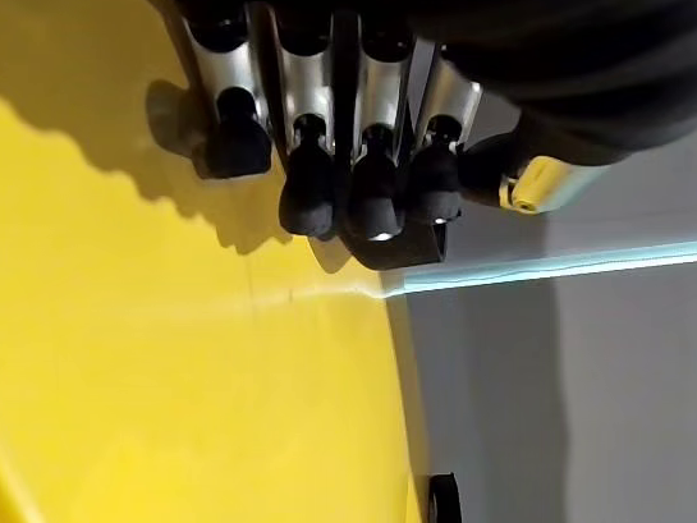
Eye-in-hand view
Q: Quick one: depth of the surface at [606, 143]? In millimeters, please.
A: 67 mm
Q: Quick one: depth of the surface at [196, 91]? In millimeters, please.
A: 99 mm
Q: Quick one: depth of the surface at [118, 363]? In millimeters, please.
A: 72 mm
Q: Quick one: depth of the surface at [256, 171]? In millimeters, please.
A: 101 mm
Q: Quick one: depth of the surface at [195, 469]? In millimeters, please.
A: 89 mm
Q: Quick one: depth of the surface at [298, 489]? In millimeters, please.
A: 139 mm
